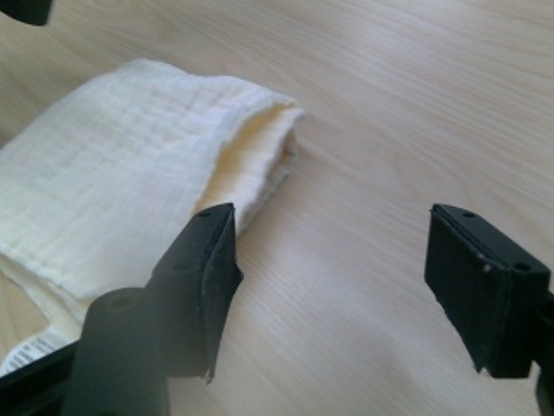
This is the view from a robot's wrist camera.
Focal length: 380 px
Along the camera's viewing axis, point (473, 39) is 24.1 centimetres out.
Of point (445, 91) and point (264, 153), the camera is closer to point (264, 153).
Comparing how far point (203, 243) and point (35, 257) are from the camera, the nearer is point (203, 243).
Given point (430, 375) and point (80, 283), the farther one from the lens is point (80, 283).
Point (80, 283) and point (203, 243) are 11.1 centimetres apart.
